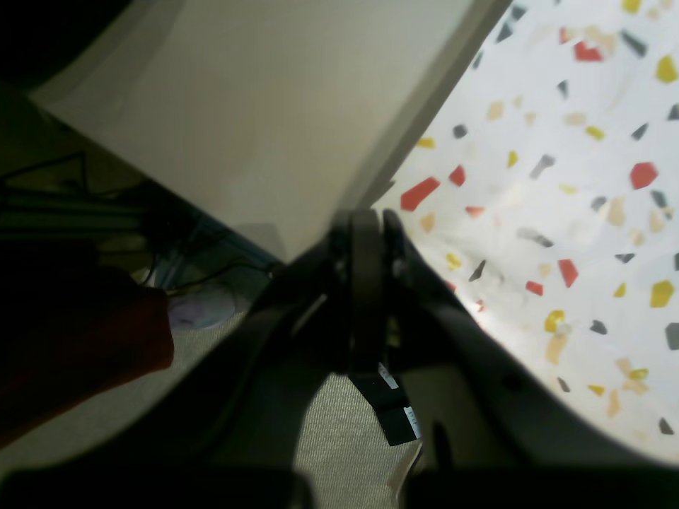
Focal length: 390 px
- distance from camera to point <358, 83>: 19 cm
- depth of point <602, 153>: 18 cm
- measured depth of point <311, 215>: 19 cm
- direct distance point <426, 204>–point <279, 125>: 8 cm
